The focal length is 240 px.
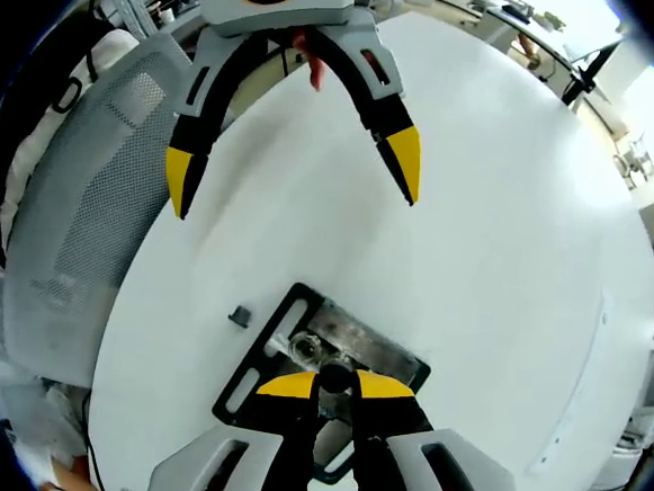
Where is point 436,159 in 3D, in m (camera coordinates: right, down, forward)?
(0.115, -0.093, 0.223)

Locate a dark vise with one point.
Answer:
(253, 384)

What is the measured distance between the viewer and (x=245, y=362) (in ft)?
0.578

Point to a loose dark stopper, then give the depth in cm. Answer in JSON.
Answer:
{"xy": [239, 314], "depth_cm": 17.8}

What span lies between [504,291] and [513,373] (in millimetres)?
92

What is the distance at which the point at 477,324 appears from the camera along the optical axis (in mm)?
181

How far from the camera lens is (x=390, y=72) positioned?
0.113 m

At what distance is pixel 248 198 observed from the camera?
217 mm

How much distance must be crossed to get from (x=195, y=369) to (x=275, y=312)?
0.103m

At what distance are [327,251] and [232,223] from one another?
0.093 metres

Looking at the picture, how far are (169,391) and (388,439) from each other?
0.237 meters

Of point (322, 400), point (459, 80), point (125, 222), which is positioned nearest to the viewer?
point (322, 400)

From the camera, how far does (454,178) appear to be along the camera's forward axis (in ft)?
0.714

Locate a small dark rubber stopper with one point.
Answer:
(334, 376)

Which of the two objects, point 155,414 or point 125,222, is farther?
point 125,222

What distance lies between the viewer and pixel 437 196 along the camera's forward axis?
0.213 meters

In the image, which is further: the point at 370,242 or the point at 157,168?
the point at 157,168

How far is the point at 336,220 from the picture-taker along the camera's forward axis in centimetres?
20.9

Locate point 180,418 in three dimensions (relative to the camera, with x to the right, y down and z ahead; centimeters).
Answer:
(-15.4, 17.6, 16.3)

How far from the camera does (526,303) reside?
0.598 ft
